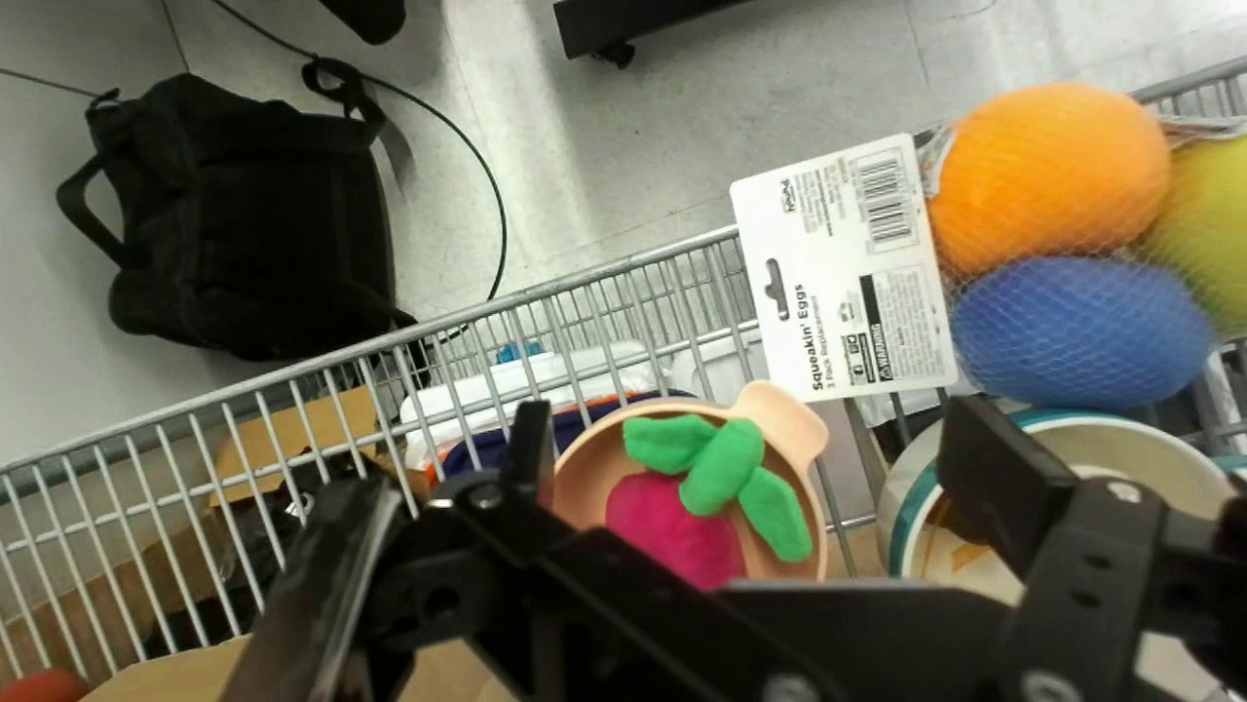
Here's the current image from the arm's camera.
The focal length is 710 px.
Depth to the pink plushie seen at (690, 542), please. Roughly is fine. 28cm or so.
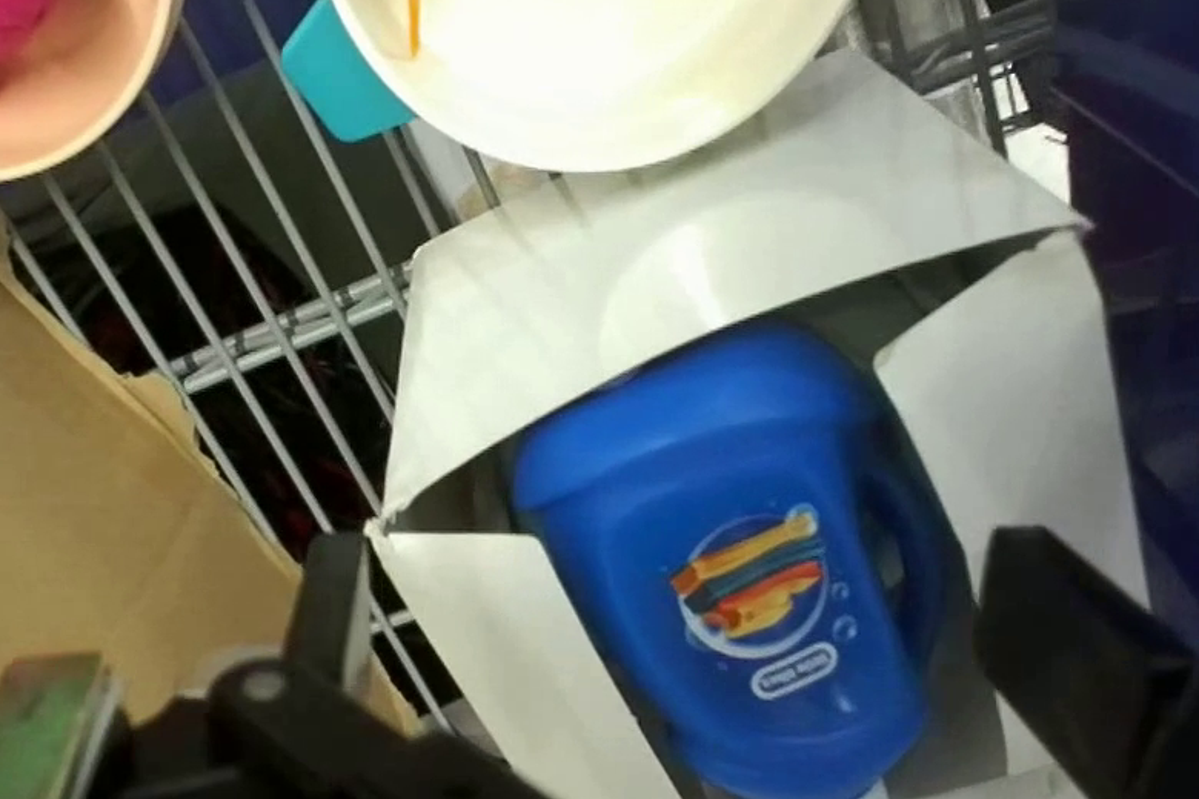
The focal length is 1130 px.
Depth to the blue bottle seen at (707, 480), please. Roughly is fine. 21cm or so.
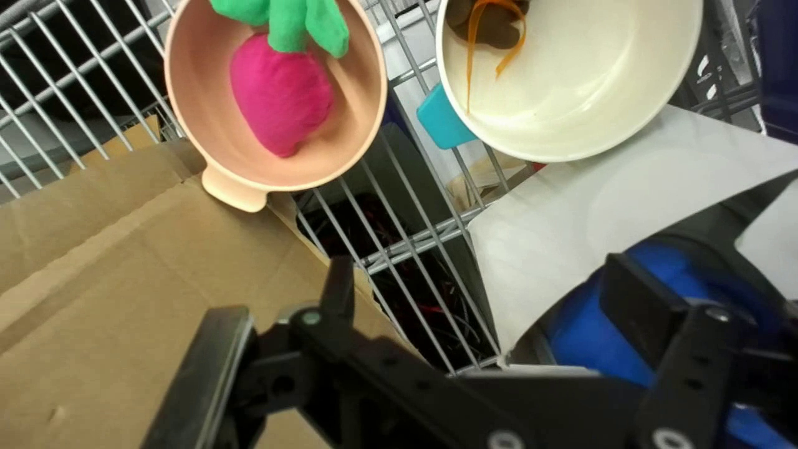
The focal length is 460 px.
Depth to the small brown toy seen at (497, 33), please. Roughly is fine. 25cm or so.
